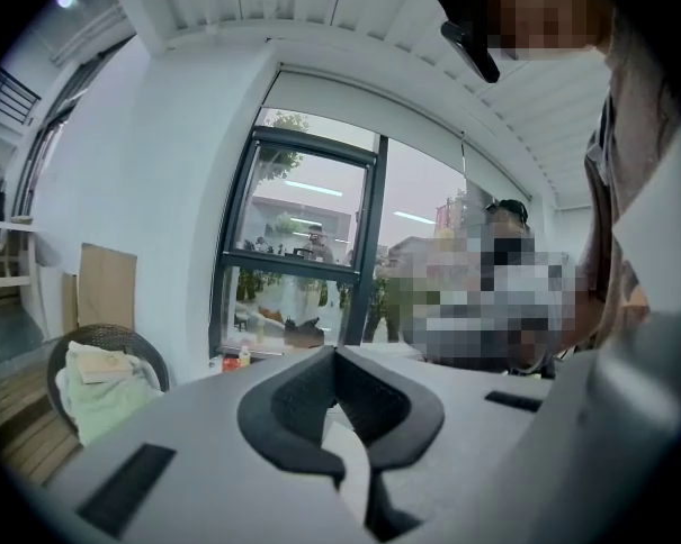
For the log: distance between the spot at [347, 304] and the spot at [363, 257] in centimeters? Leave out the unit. 35.3
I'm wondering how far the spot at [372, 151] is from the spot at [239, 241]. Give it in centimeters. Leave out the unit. 110.3
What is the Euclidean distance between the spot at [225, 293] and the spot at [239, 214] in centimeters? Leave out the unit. 53.3
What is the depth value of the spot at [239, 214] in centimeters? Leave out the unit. 90.9
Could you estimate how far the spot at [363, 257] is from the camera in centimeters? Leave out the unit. 108.1
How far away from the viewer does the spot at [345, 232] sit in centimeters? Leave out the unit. 109.5
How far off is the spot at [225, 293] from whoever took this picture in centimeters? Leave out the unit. 99.7
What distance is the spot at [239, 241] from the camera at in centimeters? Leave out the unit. 93.6
